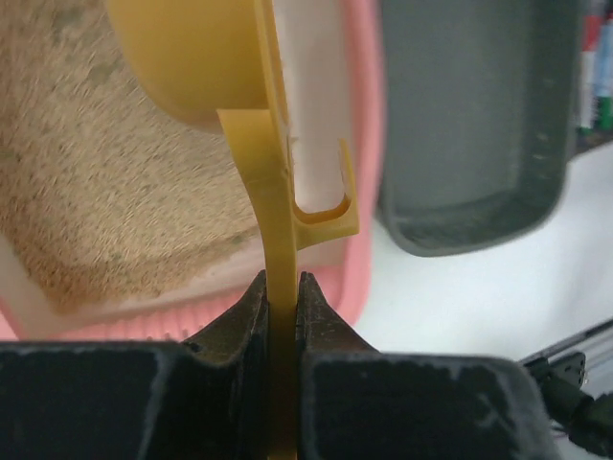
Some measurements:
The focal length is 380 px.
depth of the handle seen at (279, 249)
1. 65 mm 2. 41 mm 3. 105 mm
3. 105 mm
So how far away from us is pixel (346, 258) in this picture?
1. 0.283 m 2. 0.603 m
1. 0.283 m
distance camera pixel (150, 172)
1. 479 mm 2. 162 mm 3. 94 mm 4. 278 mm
4. 278 mm
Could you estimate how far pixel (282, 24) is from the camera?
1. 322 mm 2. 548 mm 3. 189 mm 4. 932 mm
1. 322 mm
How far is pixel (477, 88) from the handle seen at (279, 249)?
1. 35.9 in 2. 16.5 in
2. 16.5 in
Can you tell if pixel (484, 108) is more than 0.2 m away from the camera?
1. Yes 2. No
1. Yes
